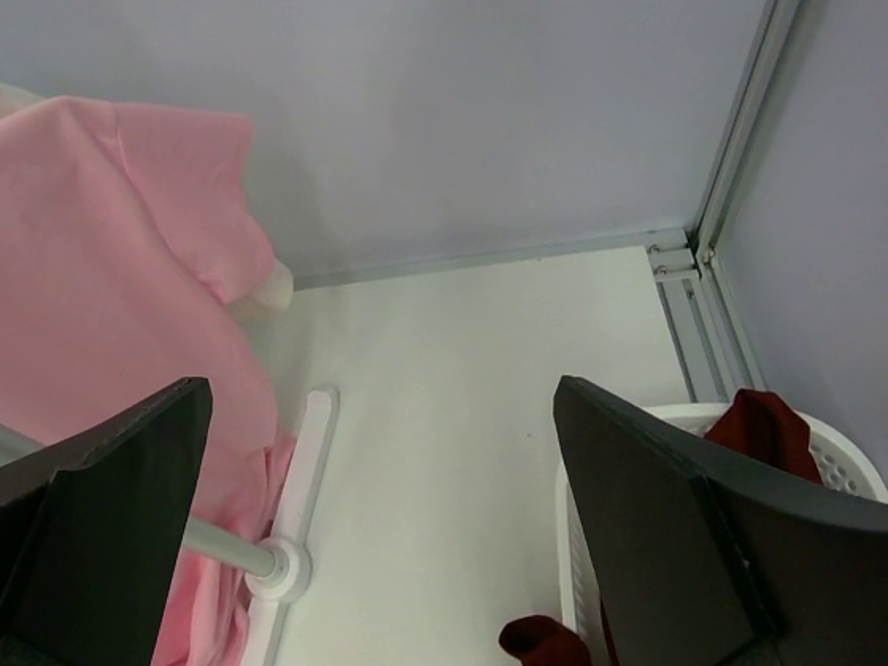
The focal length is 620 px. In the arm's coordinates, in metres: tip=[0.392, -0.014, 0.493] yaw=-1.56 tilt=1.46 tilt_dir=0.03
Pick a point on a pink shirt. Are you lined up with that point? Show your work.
Pink shirt: at (64, 256)
Where the gripper would land if lowered vertically: (496, 620)
Error right in the picture ~ -0.205 m
Error up in the picture ~ 0.149 m
Picture right, in the arm's axes = (cos(yaw), sin(yaw)) = (cos(-1.56), sin(-1.56)) = (0.011, -1.000)
Picture up, in the arm's axes = (-sin(yaw), cos(yaw)) = (1.000, 0.011)
Move = error right * picture right + error up * picture up = -0.205 * (0.011, -1.000) + 0.149 * (1.000, 0.011) = (0.147, 0.207) m
New position = tip + move = (0.392, -0.014) + (0.147, 0.207) = (0.539, 0.193) m
Distance to move = sqrt(0.147**2 + 0.207**2) = 0.254 m
Lined up (within 0.02 m)? 0.254 >= 0.02, so no
